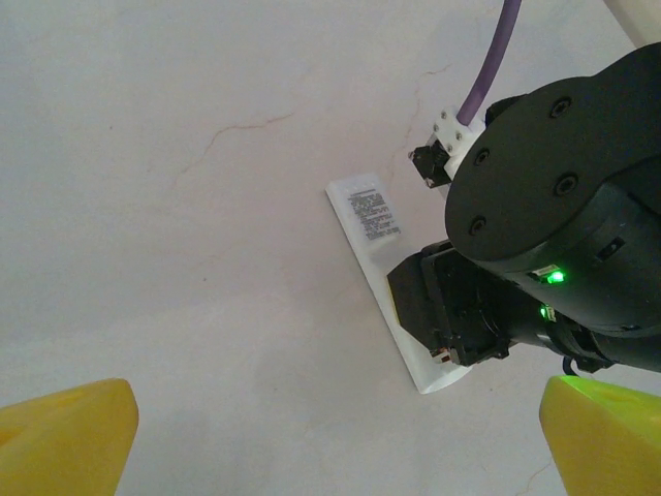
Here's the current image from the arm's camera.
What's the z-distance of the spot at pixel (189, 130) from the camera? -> That's 12.9 in.
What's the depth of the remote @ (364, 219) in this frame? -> The camera is 12.9 in from the remote @ (364, 219).
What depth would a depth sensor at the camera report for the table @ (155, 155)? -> About 12.2 in from the camera.
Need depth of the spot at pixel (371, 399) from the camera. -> The camera is 11.3 in from the spot at pixel (371, 399).
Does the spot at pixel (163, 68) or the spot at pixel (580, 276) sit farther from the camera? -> The spot at pixel (163, 68), by depth.
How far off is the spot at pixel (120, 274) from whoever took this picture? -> Looks like 10.5 in.
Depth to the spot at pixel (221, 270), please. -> I'd say 11.4 in.
